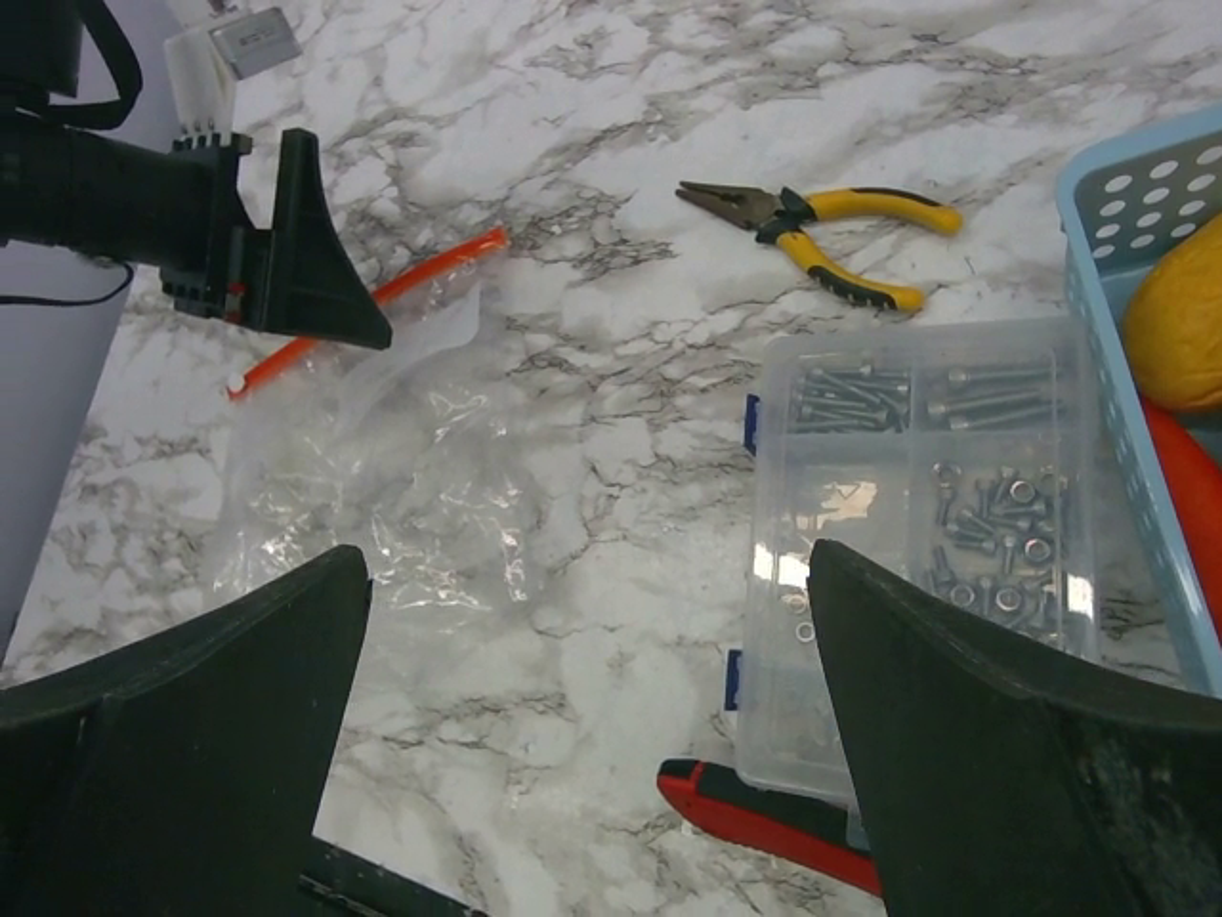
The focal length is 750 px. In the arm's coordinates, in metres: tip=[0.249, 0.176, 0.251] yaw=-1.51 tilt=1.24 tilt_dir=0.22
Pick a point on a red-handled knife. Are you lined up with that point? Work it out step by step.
Red-handled knife: pixel (764, 820)
Where the gripper would land, going straight down: (821, 651)
Error right in the image ~ -0.023 m
Error up in the image ~ -0.070 m
Image right, in the arm's axes = (cos(yaw), sin(yaw)) = (cos(-1.51), sin(-1.51)) = (0.061, -0.998)
Image up, in the arm's axes = (-sin(yaw), cos(yaw)) = (0.998, 0.061)
Move = error right * image right + error up * image up = -0.023 * (0.061, -0.998) + (-0.070) * (0.998, 0.061) = (-0.071, 0.019) m
Goal = tip + move = (0.249, 0.176) + (-0.071, 0.019) = (0.178, 0.195) m
Length of the move = sqrt((-0.071)**2 + 0.019**2) = 0.073 m
Lined up (within 0.02 m)? 0.073 >= 0.02, so no
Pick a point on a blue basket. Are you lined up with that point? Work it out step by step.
Blue basket: pixel (1146, 209)
Where the gripper would land, going straight down: (821, 651)
Error right in the image ~ 0.155 m
Error up in the image ~ 0.159 m
Image right, in the arm's axes = (cos(yaw), sin(yaw)) = (cos(-1.51), sin(-1.51)) = (0.061, -0.998)
Image up, in the arm's axes = (-sin(yaw), cos(yaw)) = (0.998, 0.061)
Move = error right * image right + error up * image up = 0.155 * (0.061, -0.998) + 0.159 * (0.998, 0.061) = (0.168, -0.145) m
Goal = tip + move = (0.249, 0.176) + (0.168, -0.145) = (0.417, 0.031) m
Length of the move = sqrt(0.168**2 + (-0.145)**2) = 0.222 m
Lined up (within 0.02 m)? 0.222 >= 0.02, so no
